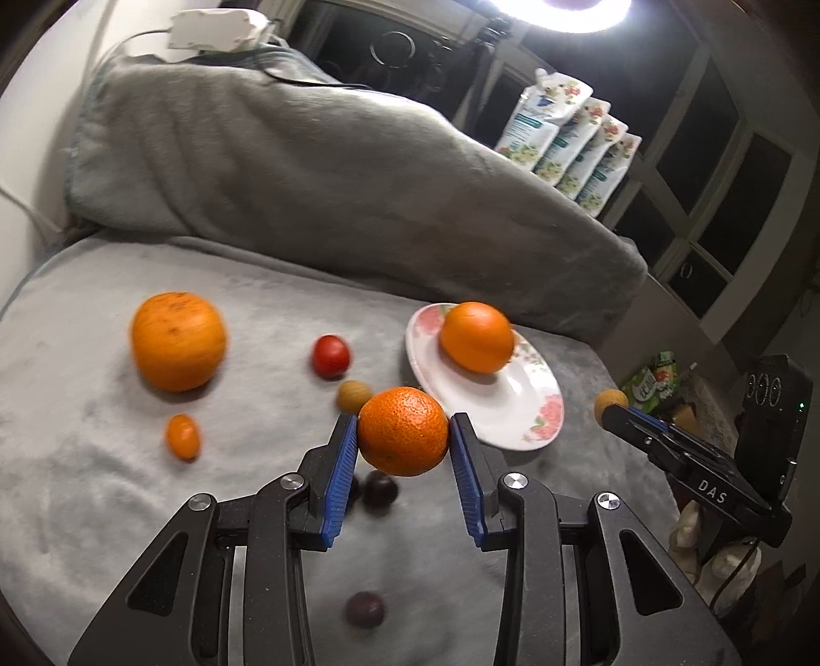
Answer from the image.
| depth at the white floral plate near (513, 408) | 30 centimetres |
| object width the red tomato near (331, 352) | 3 centimetres |
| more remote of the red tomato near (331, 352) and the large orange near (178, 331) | the red tomato |
